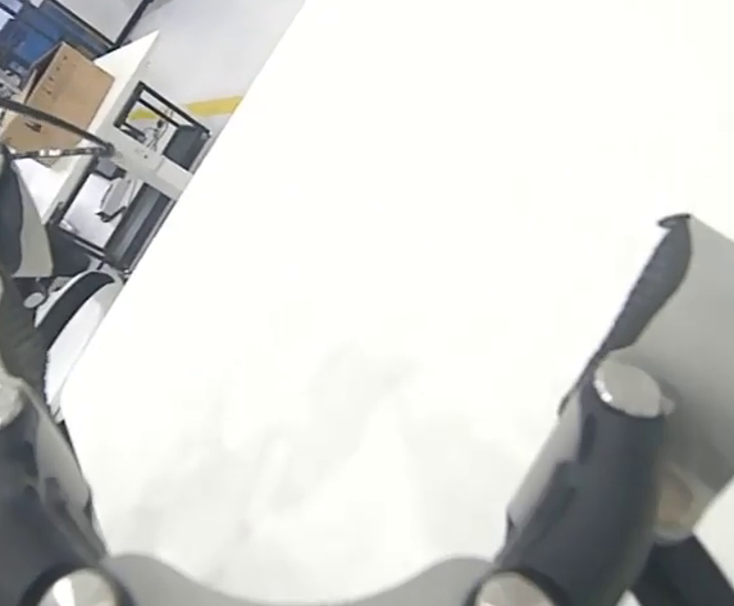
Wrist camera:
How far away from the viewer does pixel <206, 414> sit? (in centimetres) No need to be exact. 39 centimetres.
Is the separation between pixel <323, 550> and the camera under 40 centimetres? Yes.
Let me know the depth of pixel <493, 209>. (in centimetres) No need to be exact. 30 centimetres.
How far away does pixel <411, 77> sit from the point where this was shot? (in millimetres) 408 millimetres.
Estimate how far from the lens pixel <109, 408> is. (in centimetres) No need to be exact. 50 centimetres.
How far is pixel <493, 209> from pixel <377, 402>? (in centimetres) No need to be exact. 11 centimetres.
